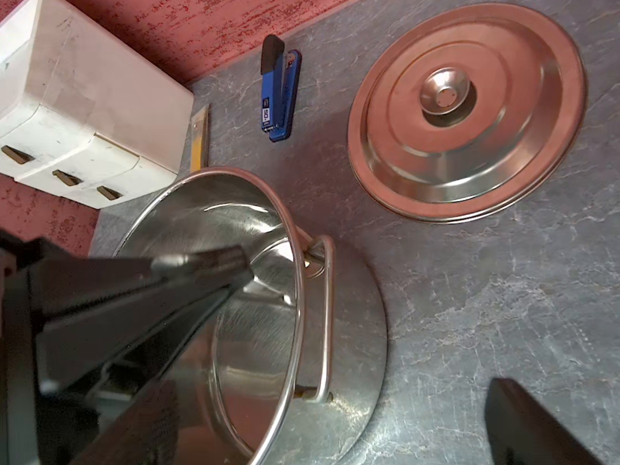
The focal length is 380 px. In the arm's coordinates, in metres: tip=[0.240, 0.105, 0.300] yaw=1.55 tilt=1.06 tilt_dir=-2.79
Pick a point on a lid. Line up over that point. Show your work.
Lid: at (467, 108)
Spot straight below the gripper: (519, 405)
Offset right in the image: about 0.008 m (measured in the arm's xy plane; from this camera angle, the point appears left of the landing spot)
Offset up in the image: about 0.262 m
Image right, in the arm's axes = (cos(yaw), sin(yaw)) = (cos(1.55), sin(1.55)) = (0.021, 1.000)
Image up, in the arm's axes = (-sin(yaw), cos(yaw)) = (-1.000, 0.021)
Move = offset right * image right + offset up * image up = 0.008 * (0.021, 1.000) + 0.262 * (-1.000, 0.021) = (-0.262, 0.014) m
New position = tip + move = (0.240, 0.105) + (-0.262, 0.014) = (-0.022, 0.119) m
Distance to move = sqrt((-0.262)^2 + 0.014^2) = 0.262 m
Lined up already (within 0.02 m)? 0.262 >= 0.02, so no
